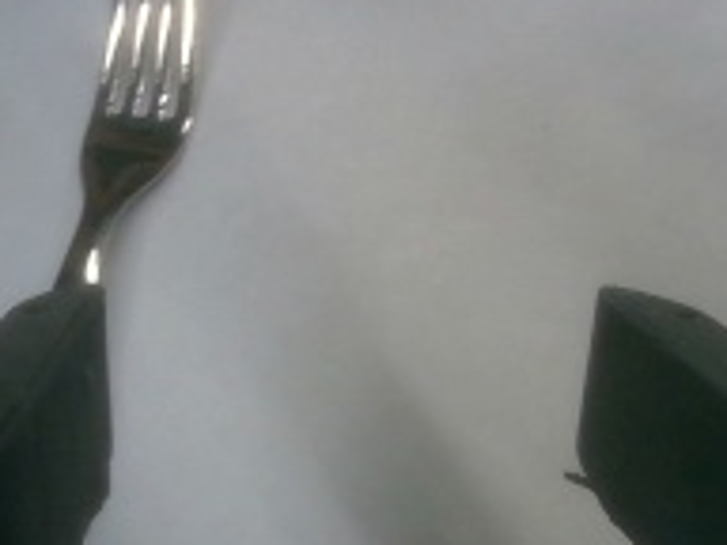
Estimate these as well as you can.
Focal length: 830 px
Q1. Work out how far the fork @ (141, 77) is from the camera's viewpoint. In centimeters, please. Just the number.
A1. 18.8

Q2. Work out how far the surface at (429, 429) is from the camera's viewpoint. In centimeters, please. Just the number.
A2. 15.4

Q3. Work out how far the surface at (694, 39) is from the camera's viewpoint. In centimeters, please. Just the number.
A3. 18.5

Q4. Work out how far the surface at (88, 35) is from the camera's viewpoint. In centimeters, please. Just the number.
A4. 19.4

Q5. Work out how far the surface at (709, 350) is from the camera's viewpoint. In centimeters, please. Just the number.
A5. 8.7

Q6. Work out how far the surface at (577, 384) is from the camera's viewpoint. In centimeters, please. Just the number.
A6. 15.7

